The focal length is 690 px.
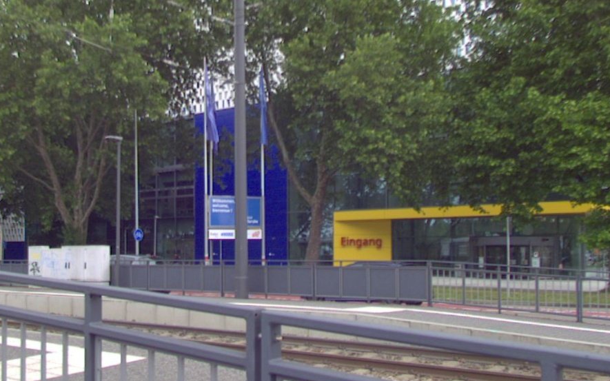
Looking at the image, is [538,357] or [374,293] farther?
[374,293]

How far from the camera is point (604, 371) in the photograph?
943cm

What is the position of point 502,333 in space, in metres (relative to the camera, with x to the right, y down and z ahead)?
(2.95, 2.14, 10.97)

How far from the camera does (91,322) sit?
1485 centimetres

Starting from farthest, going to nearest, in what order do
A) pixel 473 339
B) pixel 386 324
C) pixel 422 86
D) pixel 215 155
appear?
pixel 215 155 > pixel 422 86 > pixel 386 324 > pixel 473 339

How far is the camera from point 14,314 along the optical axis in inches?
701

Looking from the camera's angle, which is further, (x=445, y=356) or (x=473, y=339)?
(x=473, y=339)

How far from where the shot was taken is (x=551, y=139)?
28962 millimetres

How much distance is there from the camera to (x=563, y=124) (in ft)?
99.7

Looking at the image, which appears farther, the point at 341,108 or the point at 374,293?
the point at 341,108

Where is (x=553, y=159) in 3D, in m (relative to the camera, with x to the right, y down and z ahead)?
(9.85, -1.16, 29.99)

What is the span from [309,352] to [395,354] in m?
1.38

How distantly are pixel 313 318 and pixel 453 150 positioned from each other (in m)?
24.4

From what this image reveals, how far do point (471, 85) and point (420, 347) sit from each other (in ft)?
78.7

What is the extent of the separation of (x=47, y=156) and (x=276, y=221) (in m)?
25.1

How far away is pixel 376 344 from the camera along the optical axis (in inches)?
474

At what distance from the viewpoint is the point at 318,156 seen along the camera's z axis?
40751 millimetres

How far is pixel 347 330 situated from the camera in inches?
487

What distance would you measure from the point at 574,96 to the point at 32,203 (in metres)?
35.9

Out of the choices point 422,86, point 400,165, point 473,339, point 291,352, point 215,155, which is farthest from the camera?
point 215,155

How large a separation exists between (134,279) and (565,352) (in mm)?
12842

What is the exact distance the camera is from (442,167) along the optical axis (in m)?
34.9

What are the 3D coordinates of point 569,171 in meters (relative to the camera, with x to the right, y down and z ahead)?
(11.18, -0.73, 31.98)
